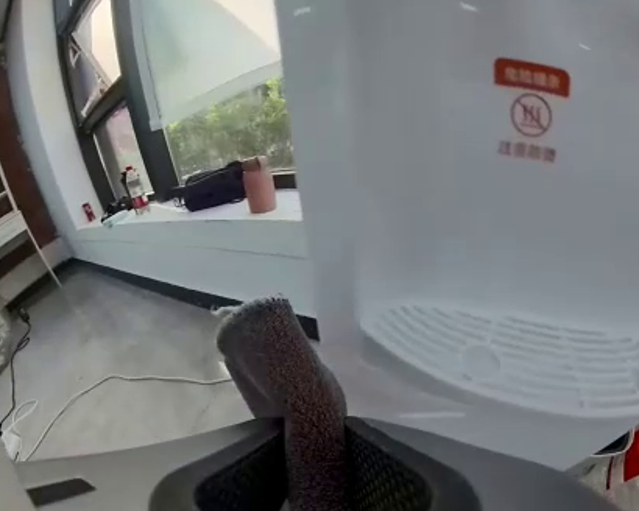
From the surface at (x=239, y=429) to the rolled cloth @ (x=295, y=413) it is 2 cm.
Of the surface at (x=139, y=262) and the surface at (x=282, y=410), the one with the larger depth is the surface at (x=139, y=262).
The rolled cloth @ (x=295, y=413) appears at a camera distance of 8 cm.
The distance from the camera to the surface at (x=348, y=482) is 7 cm.
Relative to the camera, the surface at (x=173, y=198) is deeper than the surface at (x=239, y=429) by 103 cm.
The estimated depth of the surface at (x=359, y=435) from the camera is 7 cm.
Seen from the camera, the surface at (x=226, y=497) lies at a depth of 5 cm.
